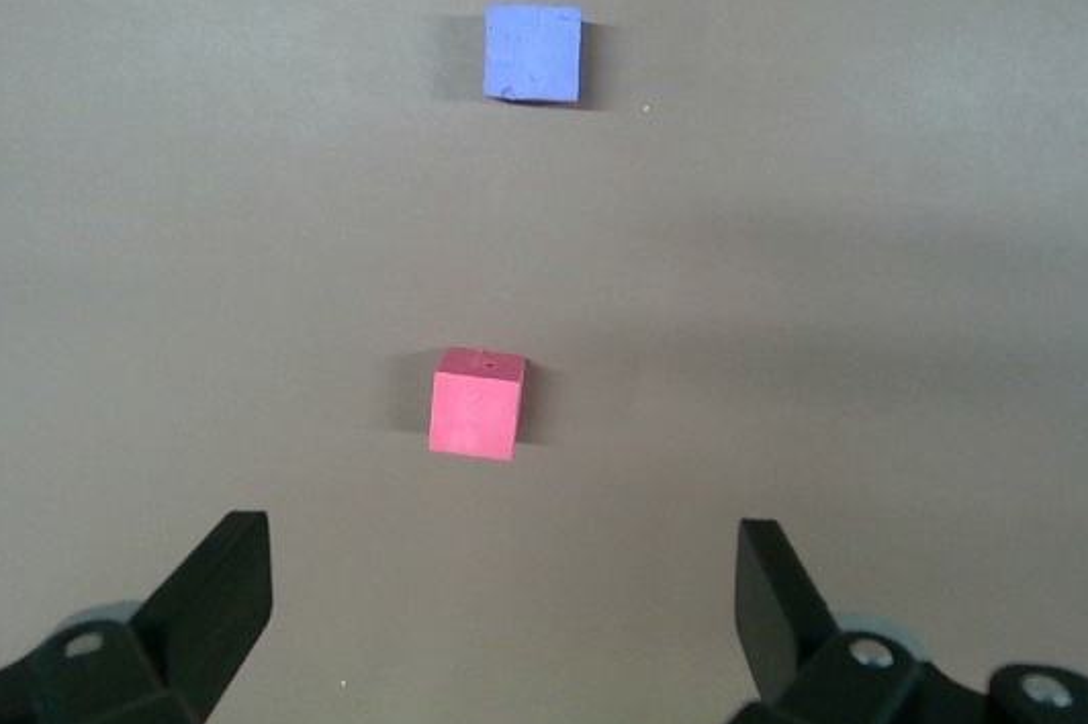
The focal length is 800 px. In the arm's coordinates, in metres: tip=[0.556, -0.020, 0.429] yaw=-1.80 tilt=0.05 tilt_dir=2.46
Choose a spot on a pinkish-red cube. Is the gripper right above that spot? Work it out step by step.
Pinkish-red cube: pixel (479, 403)
Spot straight below the gripper: (554, 270)
Offset right in the image ≈ -0.053 m
Offset up in the image ≈ -0.085 m
Image right, in the arm's axes = (cos(yaw), sin(yaw)) = (cos(-1.80), sin(-1.80)) = (-0.227, -0.974)
Image up, in the arm's axes = (-sin(yaw), cos(yaw)) = (0.974, -0.227)
Move = offset right * image right + offset up * image up = -0.053 * (-0.227, -0.974) + (-0.085) * (0.974, -0.227) = (-0.071, 0.071) m
Goal = tip + move = (0.556, -0.020) + (-0.071, 0.071) = (0.485, 0.051) m
Distance to move = sqrt((-0.071)^2 + 0.071^2) = 0.100 m
Lined up (within 0.02 m)? 0.100 >= 0.02, so no
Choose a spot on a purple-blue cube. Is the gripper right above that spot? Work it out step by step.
Purple-blue cube: pixel (532, 52)
Spot straight below the gripper: (554, 270)
Offset right in the image ≈ -0.009 m
Offset up in the image ≈ 0.151 m
Image right, in the arm's axes = (cos(yaw), sin(yaw)) = (cos(-1.80), sin(-1.80)) = (-0.227, -0.974)
Image up, in the arm's axes = (-sin(yaw), cos(yaw)) = (0.974, -0.227)
Move = offset right * image right + offset up * image up = -0.009 * (-0.227, -0.974) + 0.151 * (0.974, -0.227) = (0.149, -0.026) m
Goal = tip + move = (0.556, -0.020) + (0.149, -0.026) = (0.705, -0.046) m
Distance to move = sqrt(0.149^2 + (-0.026)^2) = 0.151 m
Lined up (within 0.02 m)? 0.151 >= 0.02, so no
